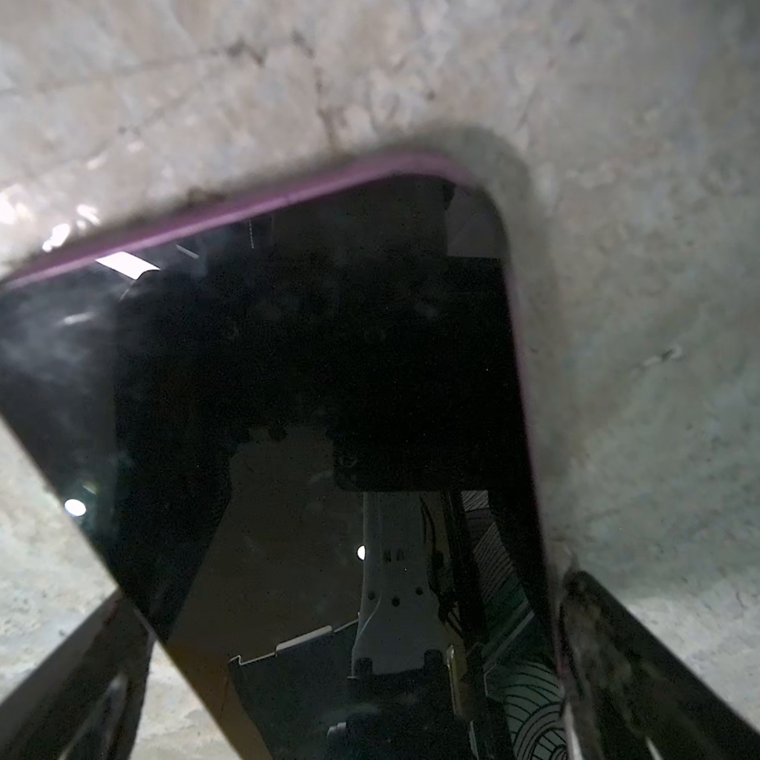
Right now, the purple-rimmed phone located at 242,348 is 2.2 in from the gripper tips.
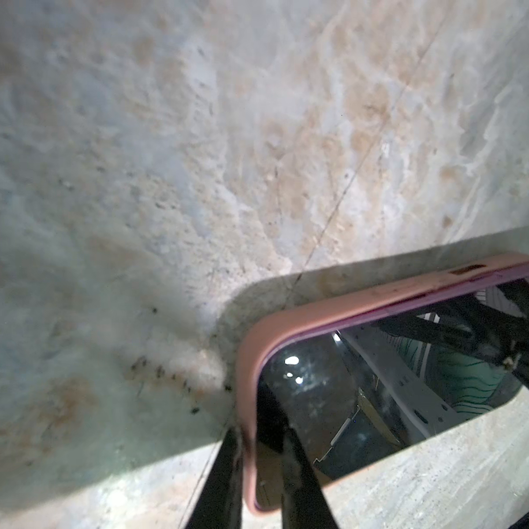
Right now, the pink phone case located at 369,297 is 2.2 in from the gripper tips.
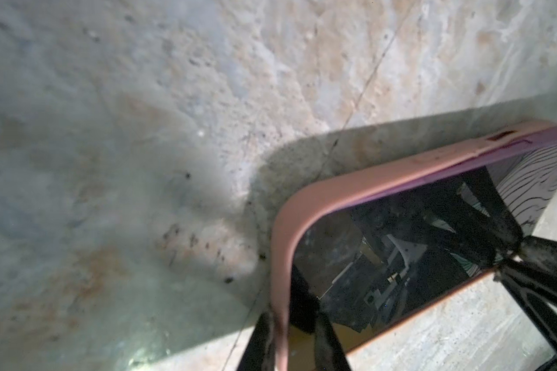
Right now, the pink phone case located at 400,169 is 2.3 in from the gripper tips.
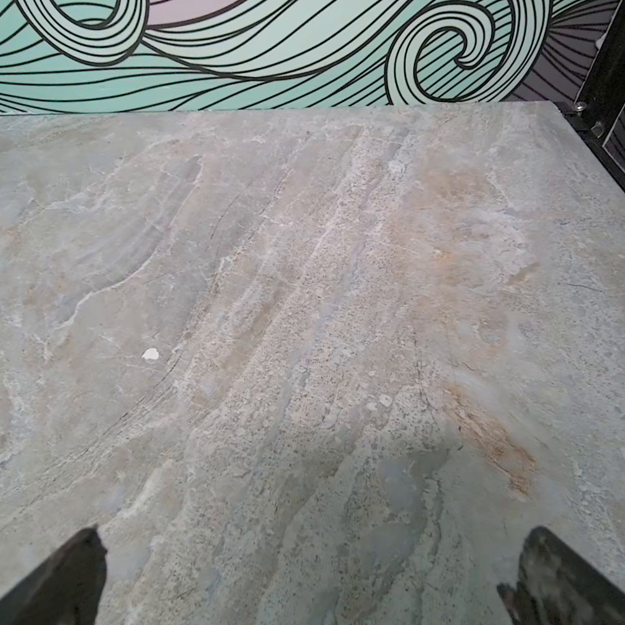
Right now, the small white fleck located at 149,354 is 6.0 in from the gripper tips.
